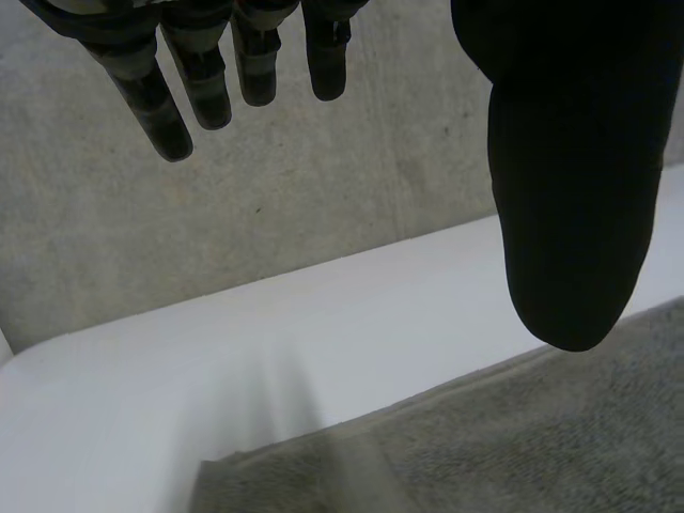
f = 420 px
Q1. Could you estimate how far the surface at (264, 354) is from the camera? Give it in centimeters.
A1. 39 cm.

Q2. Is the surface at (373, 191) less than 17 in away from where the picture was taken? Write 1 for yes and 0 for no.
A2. 0

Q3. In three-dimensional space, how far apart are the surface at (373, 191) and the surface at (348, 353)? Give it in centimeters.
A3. 33 cm.

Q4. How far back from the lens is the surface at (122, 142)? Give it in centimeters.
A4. 54 cm.

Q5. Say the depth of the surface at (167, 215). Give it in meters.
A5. 0.57 m.

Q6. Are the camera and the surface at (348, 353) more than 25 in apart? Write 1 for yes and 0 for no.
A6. 0

